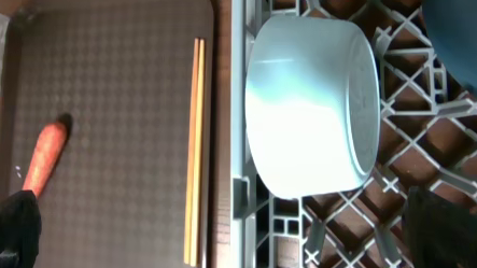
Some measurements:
> Would tapping the white bowl at (312, 82) from the right move it closer to the middle of the image?
yes
> Quick one, camera's view: which side of the carrot is farther from the gripper, right or left?
left
